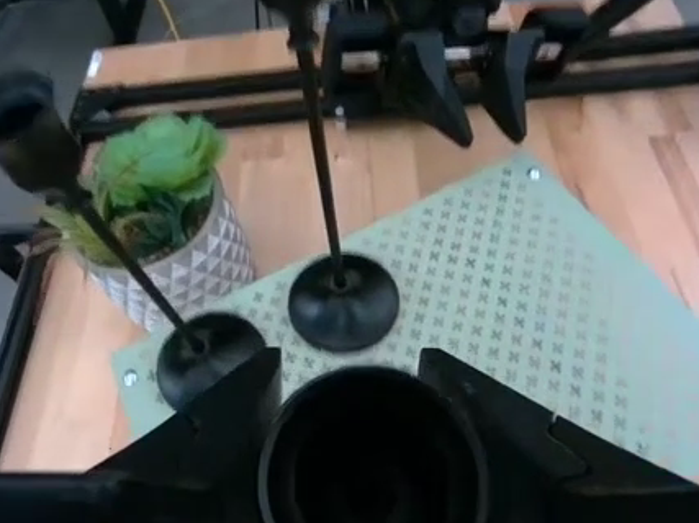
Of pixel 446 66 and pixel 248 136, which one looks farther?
pixel 248 136

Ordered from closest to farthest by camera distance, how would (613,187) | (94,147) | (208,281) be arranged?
(208,281), (613,187), (94,147)

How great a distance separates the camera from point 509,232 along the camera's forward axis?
1.173 ft

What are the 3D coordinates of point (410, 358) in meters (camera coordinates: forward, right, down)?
(0.314, 0.035, 0.057)

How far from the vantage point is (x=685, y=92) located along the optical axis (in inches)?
23.98

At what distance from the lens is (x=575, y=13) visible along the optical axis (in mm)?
394

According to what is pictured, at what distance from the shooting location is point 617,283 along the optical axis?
33.4 centimetres

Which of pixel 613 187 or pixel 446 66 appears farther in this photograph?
pixel 613 187

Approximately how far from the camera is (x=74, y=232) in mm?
359

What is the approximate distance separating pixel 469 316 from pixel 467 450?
254mm

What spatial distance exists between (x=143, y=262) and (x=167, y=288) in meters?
0.027

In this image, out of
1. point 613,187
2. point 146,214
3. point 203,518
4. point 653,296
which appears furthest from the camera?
point 613,187

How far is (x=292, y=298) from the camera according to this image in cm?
32.8

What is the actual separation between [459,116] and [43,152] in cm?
27.8

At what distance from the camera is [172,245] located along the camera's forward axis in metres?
0.381

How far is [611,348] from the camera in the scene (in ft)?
1.023

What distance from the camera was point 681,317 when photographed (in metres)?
0.320

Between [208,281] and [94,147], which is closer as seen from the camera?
[208,281]

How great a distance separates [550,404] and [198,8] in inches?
91.02

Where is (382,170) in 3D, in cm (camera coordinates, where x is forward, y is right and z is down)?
(57.0, 3.3, -9.6)

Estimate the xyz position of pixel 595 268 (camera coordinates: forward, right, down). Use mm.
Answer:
(340, 149, 5)

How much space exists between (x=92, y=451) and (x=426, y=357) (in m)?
0.419

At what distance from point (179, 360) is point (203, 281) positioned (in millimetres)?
121
